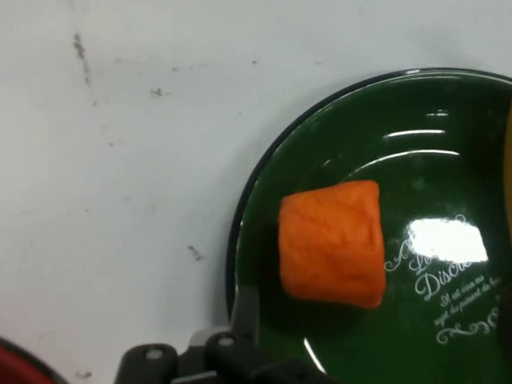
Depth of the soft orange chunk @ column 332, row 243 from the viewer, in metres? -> Its depth is about 0.239 m.
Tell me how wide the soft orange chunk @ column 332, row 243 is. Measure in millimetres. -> About 47 mm, judging by the image.
